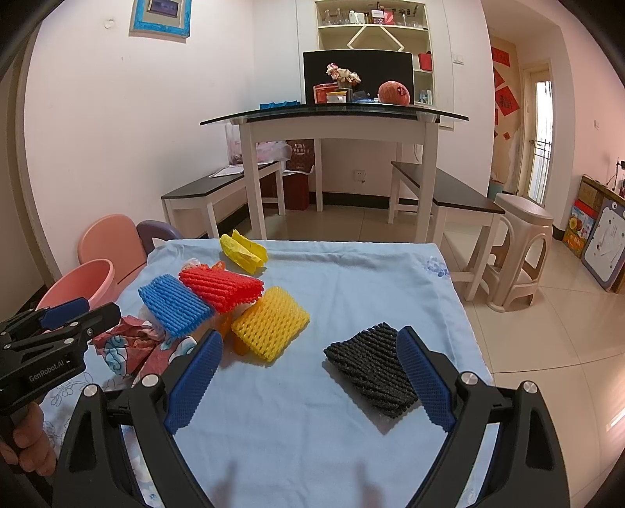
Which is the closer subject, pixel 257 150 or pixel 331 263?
pixel 331 263

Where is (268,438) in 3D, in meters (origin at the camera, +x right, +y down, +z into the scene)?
(-0.035, 0.143, 0.160)

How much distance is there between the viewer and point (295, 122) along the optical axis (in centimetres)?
65.6

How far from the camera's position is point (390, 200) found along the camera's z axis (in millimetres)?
1575

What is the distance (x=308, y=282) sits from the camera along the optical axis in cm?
33.8

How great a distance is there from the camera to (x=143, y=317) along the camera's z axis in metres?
0.219

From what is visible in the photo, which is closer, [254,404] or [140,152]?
[254,404]

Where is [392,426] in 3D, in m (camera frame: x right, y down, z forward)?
(0.069, 0.136, 0.161)

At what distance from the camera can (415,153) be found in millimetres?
1507

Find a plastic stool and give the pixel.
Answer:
[520, 250]

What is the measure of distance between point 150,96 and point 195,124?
1.265ft

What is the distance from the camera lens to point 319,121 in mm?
637

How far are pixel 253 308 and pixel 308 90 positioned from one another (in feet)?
5.328

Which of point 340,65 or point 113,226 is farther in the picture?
point 340,65

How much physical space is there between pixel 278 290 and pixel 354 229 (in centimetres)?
139.1

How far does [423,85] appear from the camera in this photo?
1.305 m

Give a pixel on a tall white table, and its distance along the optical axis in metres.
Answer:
(332, 125), 0.638 metres

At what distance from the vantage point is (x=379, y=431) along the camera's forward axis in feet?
0.523

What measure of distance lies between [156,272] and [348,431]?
0.387 m
